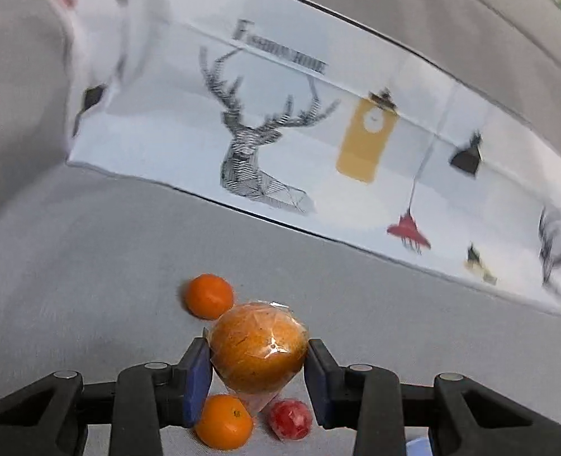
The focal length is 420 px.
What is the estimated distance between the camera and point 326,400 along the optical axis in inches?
3.87

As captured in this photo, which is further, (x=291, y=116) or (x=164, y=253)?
(x=291, y=116)

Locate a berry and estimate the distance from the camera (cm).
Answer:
[290, 420], 27.1 cm

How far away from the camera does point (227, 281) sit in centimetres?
34.2

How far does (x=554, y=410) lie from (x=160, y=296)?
51.4 centimetres

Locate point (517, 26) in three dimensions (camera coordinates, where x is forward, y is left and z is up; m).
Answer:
(0.513, -0.369, 0.315)

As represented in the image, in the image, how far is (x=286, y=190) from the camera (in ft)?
1.730

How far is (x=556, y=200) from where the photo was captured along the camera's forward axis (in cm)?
63.7

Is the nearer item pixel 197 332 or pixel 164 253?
pixel 197 332

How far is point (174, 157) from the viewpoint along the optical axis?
0.477 m

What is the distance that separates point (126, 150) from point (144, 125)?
1.93 inches

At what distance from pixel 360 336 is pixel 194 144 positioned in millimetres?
300

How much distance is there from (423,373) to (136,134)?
42.1 centimetres

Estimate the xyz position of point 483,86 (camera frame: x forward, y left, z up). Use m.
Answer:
(0.549, -0.306, 0.215)

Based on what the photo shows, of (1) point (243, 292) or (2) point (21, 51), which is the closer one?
(2) point (21, 51)

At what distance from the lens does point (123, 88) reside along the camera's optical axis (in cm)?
46.1

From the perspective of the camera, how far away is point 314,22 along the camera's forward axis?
495 mm

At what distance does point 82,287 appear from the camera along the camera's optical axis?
29.8 cm
